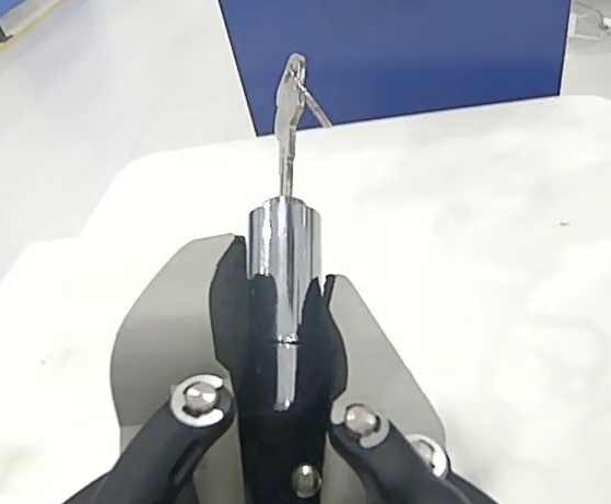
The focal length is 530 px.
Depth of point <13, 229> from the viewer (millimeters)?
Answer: 1822 mm
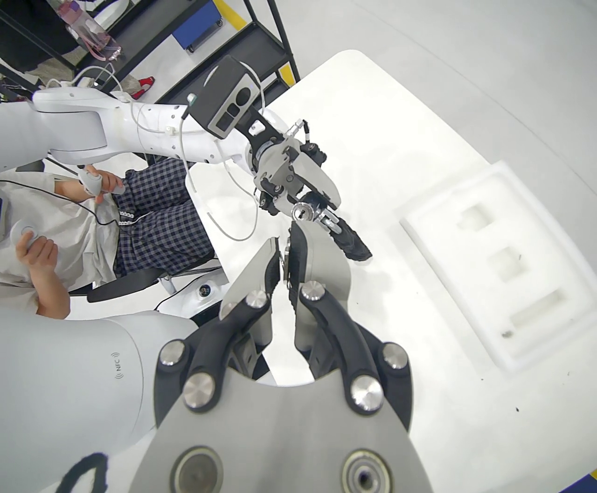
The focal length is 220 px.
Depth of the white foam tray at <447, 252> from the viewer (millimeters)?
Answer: 380 mm
